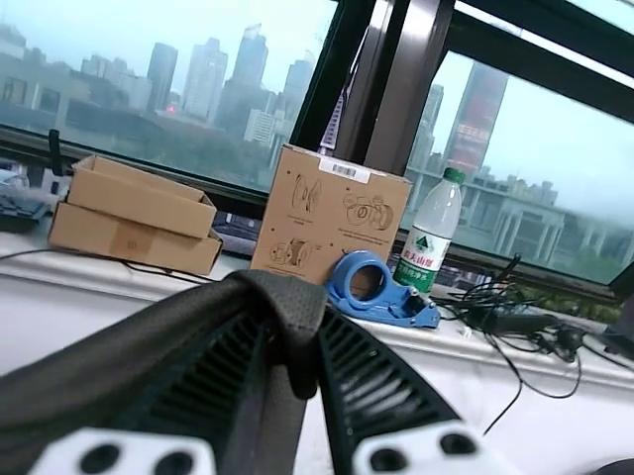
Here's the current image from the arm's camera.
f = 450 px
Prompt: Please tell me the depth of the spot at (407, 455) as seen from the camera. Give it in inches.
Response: around 2.9 inches

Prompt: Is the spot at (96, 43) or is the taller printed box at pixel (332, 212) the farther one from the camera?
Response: the spot at (96, 43)

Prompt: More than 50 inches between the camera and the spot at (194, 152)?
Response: no

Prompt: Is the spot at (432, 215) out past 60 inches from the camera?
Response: no

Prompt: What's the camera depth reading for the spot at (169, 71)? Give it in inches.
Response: around 32.0 inches

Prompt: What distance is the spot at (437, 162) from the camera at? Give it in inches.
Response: around 37.7 inches

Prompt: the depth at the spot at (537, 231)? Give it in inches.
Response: around 41.1 inches

